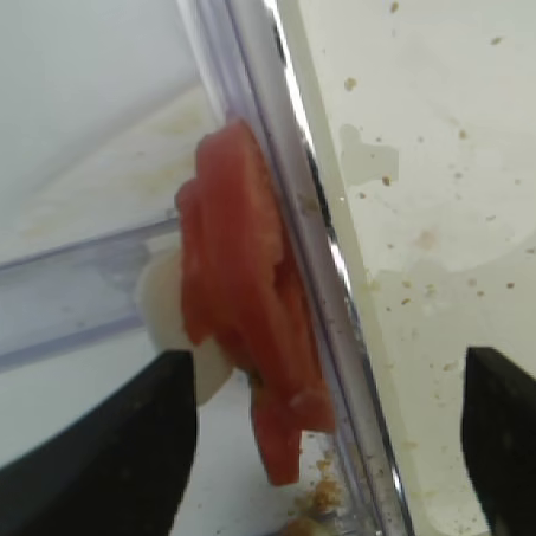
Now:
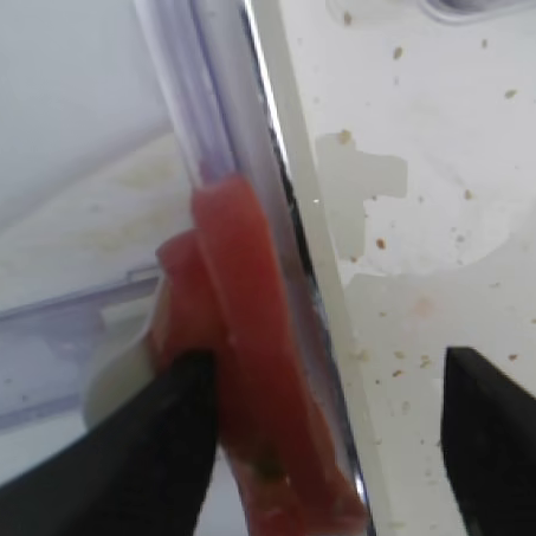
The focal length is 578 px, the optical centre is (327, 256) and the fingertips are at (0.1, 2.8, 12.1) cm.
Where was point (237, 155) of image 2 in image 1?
[259, 104]
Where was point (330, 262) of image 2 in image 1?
[342, 199]
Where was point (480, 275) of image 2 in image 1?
[477, 208]
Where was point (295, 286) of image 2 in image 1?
[312, 222]
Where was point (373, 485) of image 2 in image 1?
[388, 405]
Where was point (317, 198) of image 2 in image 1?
[329, 140]
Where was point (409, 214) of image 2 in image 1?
[411, 154]
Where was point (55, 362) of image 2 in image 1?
[106, 290]
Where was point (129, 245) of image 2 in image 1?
[169, 185]
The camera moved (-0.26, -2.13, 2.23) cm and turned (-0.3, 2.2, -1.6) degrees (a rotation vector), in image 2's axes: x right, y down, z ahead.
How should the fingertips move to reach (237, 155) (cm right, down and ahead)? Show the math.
Same point in image 1: (259, 104)
Lens distortion: small
Without the rotation = (259, 104) rotated by (0.3, -2.2, 1.6) degrees = (241, 98)
Parallax in y = 98 - 155 = -57 px
Pixels from centre = 98 - 256 = -158 px
Depth = (focal length * move down - pixels from centre * move ahead) / parallax = (578 * (-2.13) - (-158) * 2.23) / (-57) = (-1231.14 - (-352.34)) / (-57) = -878.8 / (-57) = 15.4 cm
Right of the camera = (x - centre x) * depth / focal length = (237 - 327) * 15.4 / 578 = -2.4 cm
Down from the camera = (y - centre y) * depth / focal length = (155 - 256) * 15.4 / 578 = -2.7 cm
From the fingertips = (right, down, depth) - fingertips = (-2.4, -2.7, 15.4) - (0.1, 2.8, 12.1) = (-2.5, -5.5, 3.3) cm
If I closed now, would that point be between the fingertips? no
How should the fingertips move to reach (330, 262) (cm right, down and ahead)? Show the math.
Same point in image 1: (342, 199)
Lens distortion: small
Without the rotation = (342, 199) rotated by (0.3, -2.2, 1.6) degrees = (321, 196)
Parallax in y = 196 - 262 = -66 px
Pixels from centre = 196 - 256 = -60 px
Depth = (focal length * move down - pixels from centre * move ahead) / parallax = (578 * (-2.13) - (-60) * 2.23) / (-66) = (-1231.14 - (-133.8)) / (-66) = -1097.34 / (-66) = 16.6 cm
Right of the camera = (x - centre x) * depth / focal length = (330 - 327) * 16.6 / 578 = 0.1 cm
Down from the camera = (y - centre y) * depth / focal length = (262 - 256) * 16.6 / 578 = 0.2 cm
From the fingertips = (right, down, depth) - fingertips = (0.1, 0.2, 16.6) - (0.1, 2.8, 12.1) = (0.0, -2.6, 4.5) cm
If I closed now, would that point be between the fingertips? no
